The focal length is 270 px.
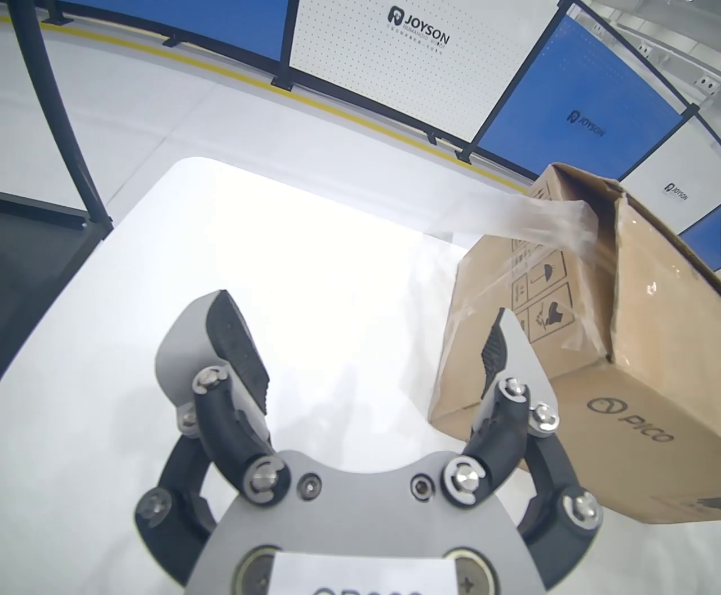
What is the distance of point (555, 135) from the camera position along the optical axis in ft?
6.79

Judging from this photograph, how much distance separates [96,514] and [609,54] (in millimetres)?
2872

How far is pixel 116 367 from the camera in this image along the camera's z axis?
0.615ft

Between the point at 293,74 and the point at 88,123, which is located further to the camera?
the point at 293,74

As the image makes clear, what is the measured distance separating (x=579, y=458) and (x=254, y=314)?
285 millimetres

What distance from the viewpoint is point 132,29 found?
153.8cm

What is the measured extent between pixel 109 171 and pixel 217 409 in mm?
1436

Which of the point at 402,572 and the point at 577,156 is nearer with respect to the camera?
the point at 402,572

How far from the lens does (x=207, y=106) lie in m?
1.40

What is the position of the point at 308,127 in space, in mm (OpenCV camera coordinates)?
(-367, -1059, 1646)

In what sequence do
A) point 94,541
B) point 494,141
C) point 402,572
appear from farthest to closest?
point 494,141
point 94,541
point 402,572

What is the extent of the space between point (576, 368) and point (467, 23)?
7.448ft

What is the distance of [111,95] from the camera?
3.895ft

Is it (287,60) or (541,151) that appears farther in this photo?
(541,151)

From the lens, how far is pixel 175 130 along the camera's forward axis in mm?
1226

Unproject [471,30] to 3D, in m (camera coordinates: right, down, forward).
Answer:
(0.640, -1.664, 1.554)

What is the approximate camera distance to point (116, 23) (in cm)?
150.3

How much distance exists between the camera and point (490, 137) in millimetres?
2131

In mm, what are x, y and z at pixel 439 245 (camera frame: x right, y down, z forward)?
(104, -75, 391)

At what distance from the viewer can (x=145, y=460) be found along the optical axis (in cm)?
16.6

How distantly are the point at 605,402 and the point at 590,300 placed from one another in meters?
0.06

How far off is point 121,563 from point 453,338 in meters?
0.30

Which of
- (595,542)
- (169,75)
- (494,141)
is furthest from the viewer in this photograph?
(494,141)
